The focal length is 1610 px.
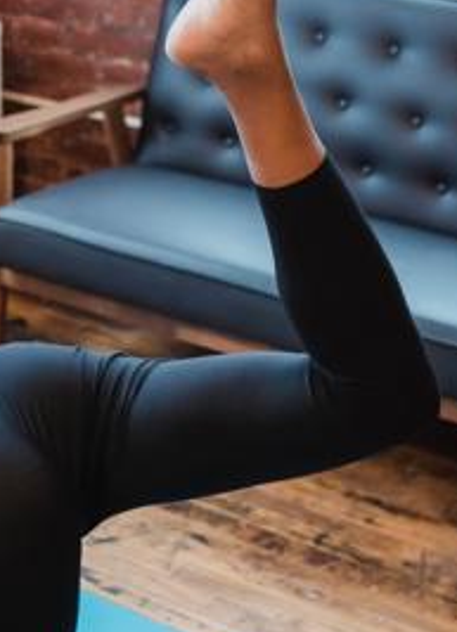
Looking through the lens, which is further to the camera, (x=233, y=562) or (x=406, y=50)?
(x=406, y=50)

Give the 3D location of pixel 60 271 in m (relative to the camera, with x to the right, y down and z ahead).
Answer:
(-0.37, -0.10, 3.52)

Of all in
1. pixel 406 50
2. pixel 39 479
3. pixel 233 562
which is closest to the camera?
pixel 39 479

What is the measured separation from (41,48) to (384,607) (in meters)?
2.01

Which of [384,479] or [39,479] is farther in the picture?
[384,479]

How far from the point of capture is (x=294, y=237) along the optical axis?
171 cm

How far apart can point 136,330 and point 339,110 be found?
759 mm

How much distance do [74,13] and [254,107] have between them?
2.64 metres

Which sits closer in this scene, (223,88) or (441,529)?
(223,88)

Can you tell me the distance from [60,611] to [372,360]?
23.6 inches

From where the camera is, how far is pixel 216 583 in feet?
9.84

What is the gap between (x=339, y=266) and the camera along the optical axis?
1717 mm

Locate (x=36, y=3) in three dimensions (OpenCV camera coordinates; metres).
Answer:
(-0.52, -0.84, 4.28)

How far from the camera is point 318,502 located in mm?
3293

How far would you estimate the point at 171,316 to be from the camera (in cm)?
340

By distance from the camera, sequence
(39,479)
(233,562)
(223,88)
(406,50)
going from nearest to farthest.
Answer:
(223,88), (39,479), (233,562), (406,50)

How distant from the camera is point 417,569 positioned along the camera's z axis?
3075 mm

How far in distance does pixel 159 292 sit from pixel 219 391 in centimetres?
147

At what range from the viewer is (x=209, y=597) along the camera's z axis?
9.70 ft

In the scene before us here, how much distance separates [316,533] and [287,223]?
1561 millimetres

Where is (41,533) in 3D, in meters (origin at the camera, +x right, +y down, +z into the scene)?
(-0.24, 0.28, 2.05)

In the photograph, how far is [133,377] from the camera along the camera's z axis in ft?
6.83

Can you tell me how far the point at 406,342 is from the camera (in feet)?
5.84
